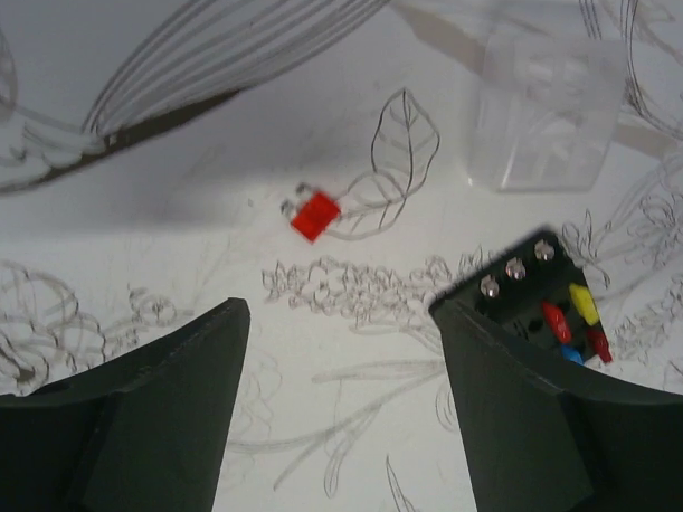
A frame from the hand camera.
1. please estimate depth for the spot at pixel (x=326, y=16)
Roughly is fine.
15 centimeters.
2. Depth-wise, which is further back, the spot at pixel (x=553, y=55) or the spot at pixel (x=159, y=34)?
The spot at pixel (x=553, y=55).
3. Estimate how far from the lens the spot at pixel (x=523, y=493) is. Roughly is fine.
8 centimeters.
4. What is the depth value of the spot at pixel (x=98, y=248)? Roughly is fine.
17 centimeters.
5. What's the z-distance of the spot at pixel (x=264, y=255) from the camera? Roughly is fine.
18 centimeters.
6. Distance from camera to the spot at pixel (x=249, y=201): does it exceed 37 centimeters?
Nope.
